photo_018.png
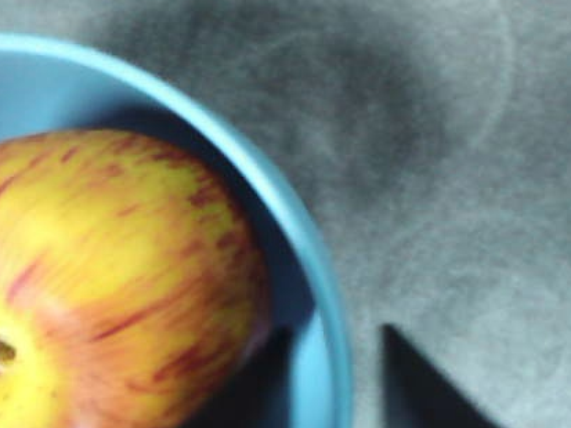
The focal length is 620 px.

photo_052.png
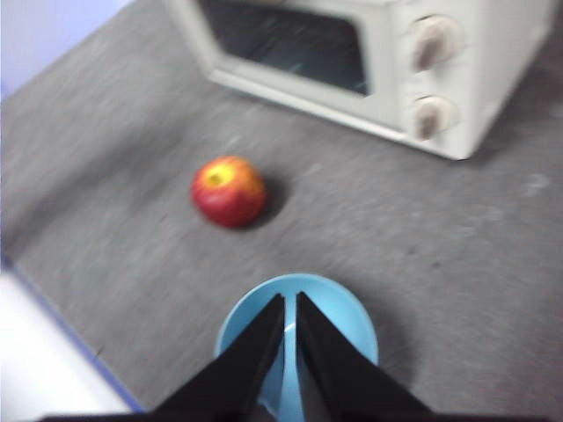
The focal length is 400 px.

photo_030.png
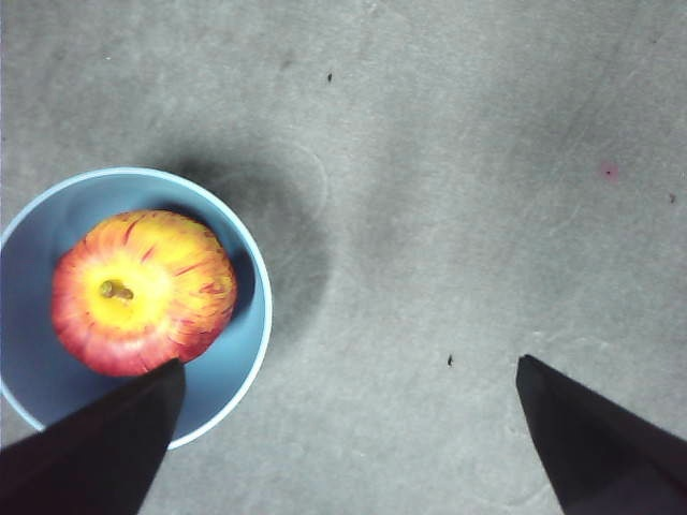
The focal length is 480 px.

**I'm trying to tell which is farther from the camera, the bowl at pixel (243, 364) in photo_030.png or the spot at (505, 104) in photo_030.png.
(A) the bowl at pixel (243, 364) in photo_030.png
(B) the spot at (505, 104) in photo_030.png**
B

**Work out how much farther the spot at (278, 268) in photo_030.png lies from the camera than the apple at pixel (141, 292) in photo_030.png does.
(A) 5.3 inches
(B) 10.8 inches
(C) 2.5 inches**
C

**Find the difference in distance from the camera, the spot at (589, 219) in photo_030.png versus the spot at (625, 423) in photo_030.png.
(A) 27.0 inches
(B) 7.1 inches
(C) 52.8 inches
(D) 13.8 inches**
B

